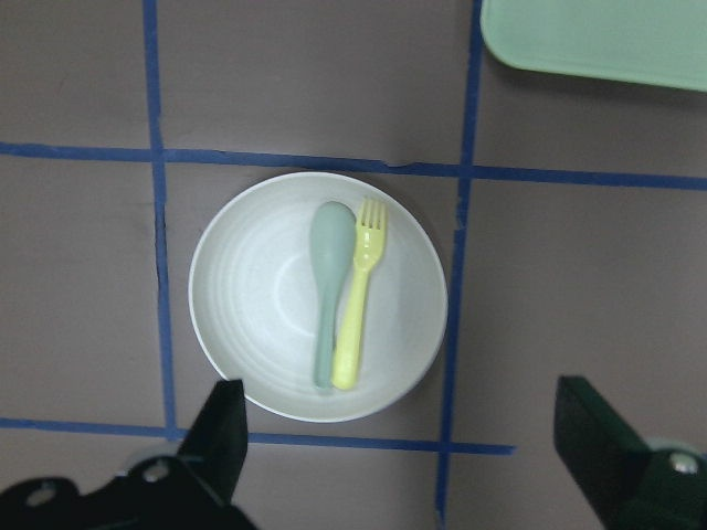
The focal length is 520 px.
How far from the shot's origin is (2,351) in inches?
17.15

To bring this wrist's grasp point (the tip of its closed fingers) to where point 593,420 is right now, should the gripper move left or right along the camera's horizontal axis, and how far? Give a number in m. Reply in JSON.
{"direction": "right", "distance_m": 0.042}

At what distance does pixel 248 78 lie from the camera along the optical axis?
38.6cm

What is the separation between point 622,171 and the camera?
400mm

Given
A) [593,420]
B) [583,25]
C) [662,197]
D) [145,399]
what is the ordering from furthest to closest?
[145,399] > [662,197] > [583,25] > [593,420]

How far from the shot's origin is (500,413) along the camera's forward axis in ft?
1.470

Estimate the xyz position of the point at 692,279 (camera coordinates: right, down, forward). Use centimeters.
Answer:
(26.9, 1.4, 42.0)

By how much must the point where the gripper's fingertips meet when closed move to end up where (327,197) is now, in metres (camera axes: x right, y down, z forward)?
(-0.039, -0.090, 0.247)

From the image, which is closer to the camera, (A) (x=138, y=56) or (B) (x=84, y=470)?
(A) (x=138, y=56)

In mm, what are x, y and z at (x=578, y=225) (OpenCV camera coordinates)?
(171, -30, 410)

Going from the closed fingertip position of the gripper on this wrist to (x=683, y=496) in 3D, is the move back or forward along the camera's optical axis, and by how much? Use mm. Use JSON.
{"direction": "back", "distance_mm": 70}

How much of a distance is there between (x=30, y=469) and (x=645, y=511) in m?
0.534

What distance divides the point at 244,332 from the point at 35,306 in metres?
0.174

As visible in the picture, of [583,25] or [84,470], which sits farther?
[84,470]

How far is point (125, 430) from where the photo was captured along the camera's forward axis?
453mm

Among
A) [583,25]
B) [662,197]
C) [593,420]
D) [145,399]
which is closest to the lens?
[593,420]

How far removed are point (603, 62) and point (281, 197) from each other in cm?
25.9

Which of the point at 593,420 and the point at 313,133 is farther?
the point at 313,133

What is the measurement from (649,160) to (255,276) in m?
0.321

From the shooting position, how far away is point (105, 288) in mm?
423

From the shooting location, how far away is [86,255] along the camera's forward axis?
0.417 metres

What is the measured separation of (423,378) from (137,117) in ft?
1.016

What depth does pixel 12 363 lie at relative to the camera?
1.438ft

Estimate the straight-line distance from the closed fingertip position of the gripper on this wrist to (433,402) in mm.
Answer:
303

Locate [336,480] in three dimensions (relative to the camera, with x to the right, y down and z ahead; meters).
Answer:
(-0.024, 0.196, 0.465)

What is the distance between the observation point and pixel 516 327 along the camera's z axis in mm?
430

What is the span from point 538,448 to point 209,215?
0.346m
